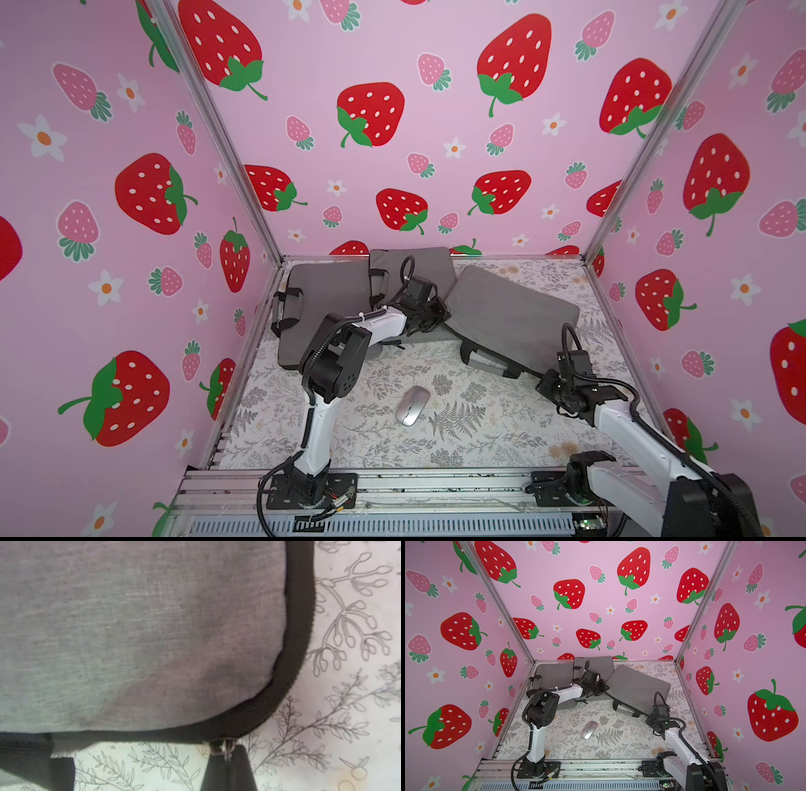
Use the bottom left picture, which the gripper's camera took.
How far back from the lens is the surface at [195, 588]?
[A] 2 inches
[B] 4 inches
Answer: [B] 4 inches
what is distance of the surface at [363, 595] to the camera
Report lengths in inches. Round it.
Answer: 4 inches
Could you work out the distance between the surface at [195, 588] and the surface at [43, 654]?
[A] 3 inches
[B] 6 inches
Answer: [A] 3 inches
